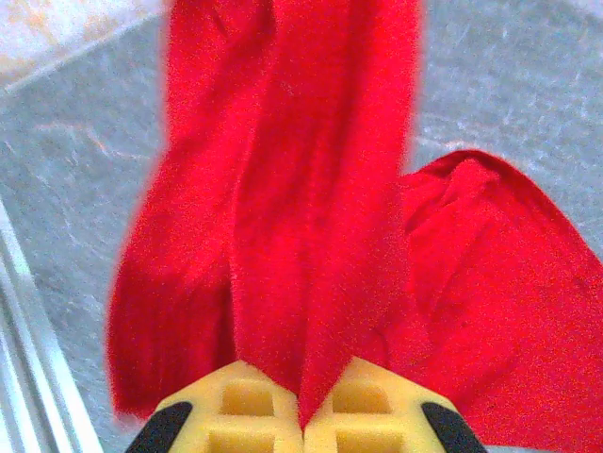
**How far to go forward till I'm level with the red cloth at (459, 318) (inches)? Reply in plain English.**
The approach-axis offset between the TCP and the red cloth at (459, 318) is 6.0in.

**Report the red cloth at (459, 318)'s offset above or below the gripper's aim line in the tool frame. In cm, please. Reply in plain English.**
For the arm to point straight at the red cloth at (459, 318), its up/down shift in the tool frame is 11.6cm down.

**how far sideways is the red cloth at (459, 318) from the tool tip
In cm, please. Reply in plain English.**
The left-right offset of the red cloth at (459, 318) with respect to the end effector is 11.7cm right.

